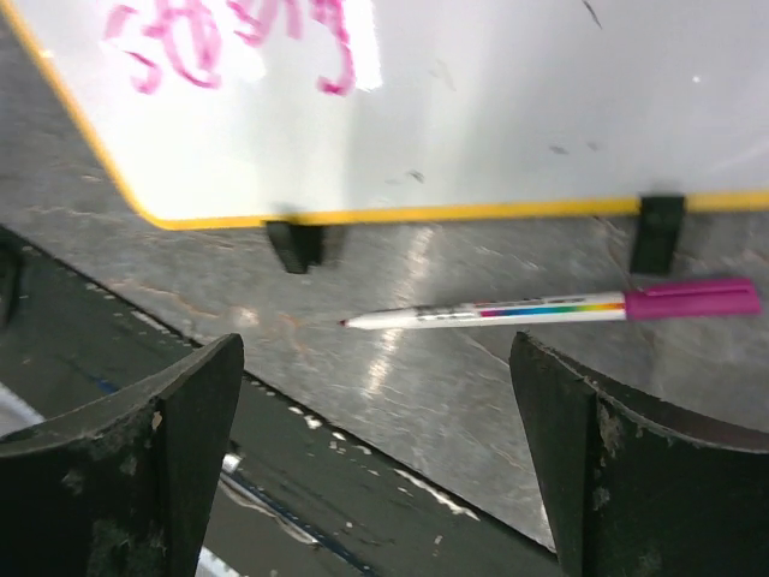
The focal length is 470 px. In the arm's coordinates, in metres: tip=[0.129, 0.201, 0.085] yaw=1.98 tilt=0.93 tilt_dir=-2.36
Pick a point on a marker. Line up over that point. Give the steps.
Marker: pixel (725, 297)
Spot straight below the gripper: (443, 323)
Gap right in the picture: about 0.105 m
Gap up in the picture: about 0.014 m
Picture right, in the arm's axes = (cos(yaw), sin(yaw)) = (cos(1.98), sin(1.98)) = (-0.398, 0.917)
Picture up, in the arm's axes = (-sin(yaw), cos(yaw)) = (-0.917, -0.398)
Move = gap right * picture right + gap up * picture up = 0.105 * (-0.398, 0.917) + 0.014 * (-0.917, -0.398) = (-0.055, 0.091) m
Target = tip + move = (0.129, 0.201) + (-0.055, 0.091) = (0.074, 0.292) m
Distance to move = sqrt((-0.055)^2 + 0.091^2) = 0.106 m
Already lined up (within 0.02 m)? 0.106 >= 0.02, so no
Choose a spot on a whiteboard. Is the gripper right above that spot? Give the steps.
Whiteboard: pixel (228, 113)
Spot straight below the gripper: (443, 323)
Gap right in the picture: about -0.077 m
Gap up in the picture: about 0.090 m
Picture right, in the arm's axes = (cos(yaw), sin(yaw)) = (cos(1.98), sin(1.98)) = (-0.398, 0.917)
Picture up, in the arm's axes = (-sin(yaw), cos(yaw)) = (-0.917, -0.398)
Move = gap right * picture right + gap up * picture up = -0.077 * (-0.398, 0.917) + 0.090 * (-0.917, -0.398) = (-0.052, -0.106) m
Target = tip + move = (0.129, 0.201) + (-0.052, -0.106) = (0.077, 0.095) m
Distance to move = sqrt((-0.052)^2 + (-0.106)^2) = 0.118 m
Lined up (within 0.02 m)? 0.118 >= 0.02, so no
